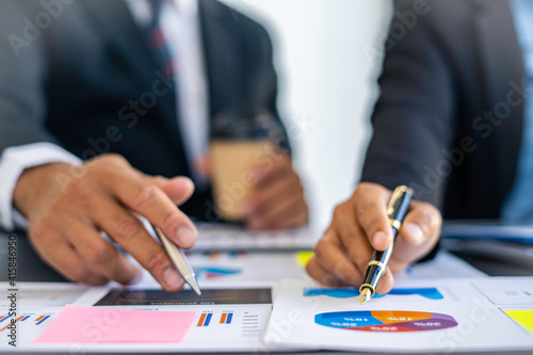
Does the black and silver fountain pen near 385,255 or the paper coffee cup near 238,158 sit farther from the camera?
paper coffee cup

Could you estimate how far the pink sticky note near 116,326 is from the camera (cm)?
32.9

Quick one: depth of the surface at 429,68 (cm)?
59.8

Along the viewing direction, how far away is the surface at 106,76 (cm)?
78.1

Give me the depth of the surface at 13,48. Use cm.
65.6

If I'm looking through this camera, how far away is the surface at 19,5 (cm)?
72.2

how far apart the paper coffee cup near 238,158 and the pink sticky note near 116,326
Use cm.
25.7

